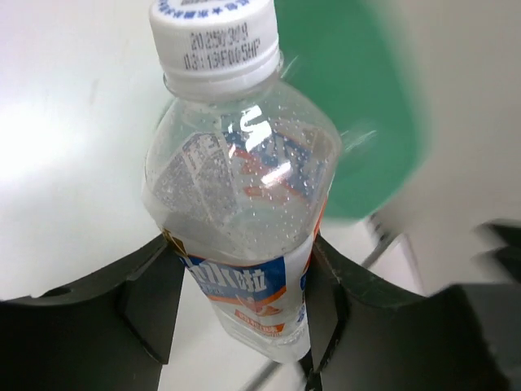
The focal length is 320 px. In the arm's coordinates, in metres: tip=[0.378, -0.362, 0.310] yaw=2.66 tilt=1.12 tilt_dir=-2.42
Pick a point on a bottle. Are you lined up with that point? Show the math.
Bottle: at (242, 155)
Where the gripper would land if lowered vertically: (104, 232)
Gap right in the picture ~ -0.032 m, ignoring height (the point only appears right of the landing spot because of the viewpoint)
Gap up in the picture ~ 0.024 m
Picture right, in the arm's axes = (cos(yaw), sin(yaw)) = (cos(2.66), sin(2.66)) = (-0.886, 0.463)
Picture up, in the arm's axes = (-sin(yaw), cos(yaw)) = (-0.463, -0.886)
Move = gap right * picture right + gap up * picture up = -0.032 * (-0.886, 0.463) + 0.024 * (-0.463, -0.886) = (0.017, -0.036) m
Target = tip + move = (0.378, -0.362) + (0.017, -0.036) = (0.395, -0.398) m
Length of the move = sqrt(0.017**2 + (-0.036)**2) = 0.040 m
Lined up (within 0.02 m)? 0.040 >= 0.02, so no
